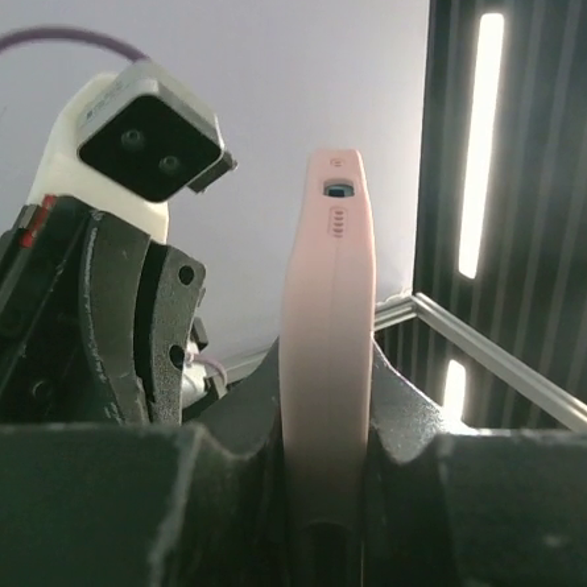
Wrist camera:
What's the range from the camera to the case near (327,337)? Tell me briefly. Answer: Measured from the camera, the case near (327,337) is 7 centimeters away.
